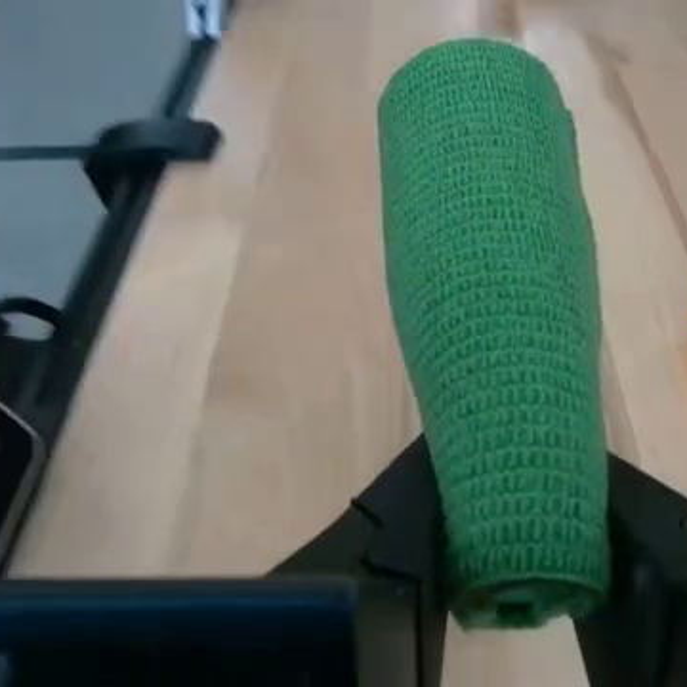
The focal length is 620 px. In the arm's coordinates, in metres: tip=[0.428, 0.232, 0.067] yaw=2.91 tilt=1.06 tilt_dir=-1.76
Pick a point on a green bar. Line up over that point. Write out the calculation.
Green bar: pixel (497, 304)
Spot straight below the gripper: (497, 452)
Gap right in the picture ~ 0.001 m
Gap up in the picture ~ 0.002 m
Picture right, in the arm's axes = (cos(yaw), sin(yaw)) = (cos(2.91), sin(2.91)) = (-0.973, 0.230)
Picture up, in the arm's axes = (-sin(yaw), cos(yaw)) = (-0.230, -0.973)
Move = gap right * picture right + gap up * picture up = 0.001 * (-0.973, 0.230) + 0.002 * (-0.230, -0.973) = (-0.001, -0.002) m
Goal = tip + move = (0.428, 0.232) + (-0.001, -0.002) = (0.427, 0.230) m
Distance to move = sqrt((-0.001)**2 + (-0.002)**2) = 0.002 m
Lined up before moving (within 0.02 m)? 0.002 < 0.02, so yes
